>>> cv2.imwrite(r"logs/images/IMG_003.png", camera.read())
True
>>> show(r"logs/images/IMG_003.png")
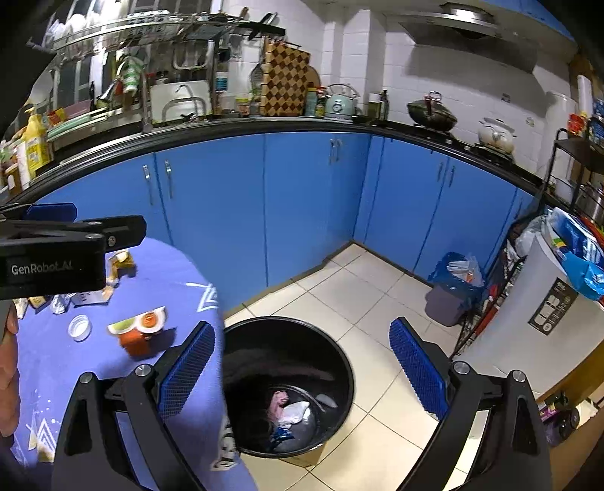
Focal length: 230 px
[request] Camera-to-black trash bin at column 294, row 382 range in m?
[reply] 0.462 m.
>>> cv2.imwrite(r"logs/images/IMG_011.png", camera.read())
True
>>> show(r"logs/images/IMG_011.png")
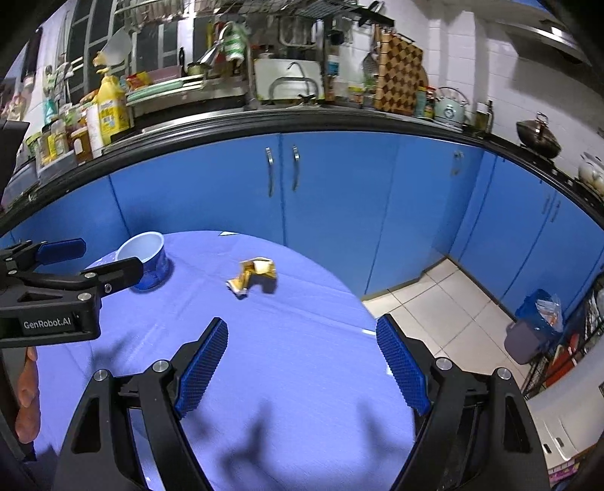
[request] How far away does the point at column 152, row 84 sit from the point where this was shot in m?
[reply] 0.533 m.
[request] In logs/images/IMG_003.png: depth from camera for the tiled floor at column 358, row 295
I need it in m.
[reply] 1.182 m.
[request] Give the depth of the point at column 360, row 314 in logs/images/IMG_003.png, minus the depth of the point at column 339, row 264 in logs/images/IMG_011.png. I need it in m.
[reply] 0.264 m.
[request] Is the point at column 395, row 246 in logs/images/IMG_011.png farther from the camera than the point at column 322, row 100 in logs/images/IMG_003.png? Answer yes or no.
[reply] No.
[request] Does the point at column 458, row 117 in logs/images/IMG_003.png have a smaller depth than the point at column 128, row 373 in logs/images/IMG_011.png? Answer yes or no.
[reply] No.
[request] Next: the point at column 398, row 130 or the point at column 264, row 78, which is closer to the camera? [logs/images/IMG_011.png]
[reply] The point at column 398, row 130.
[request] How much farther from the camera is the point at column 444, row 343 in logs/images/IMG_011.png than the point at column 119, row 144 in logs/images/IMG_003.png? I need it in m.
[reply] 0.425 m.
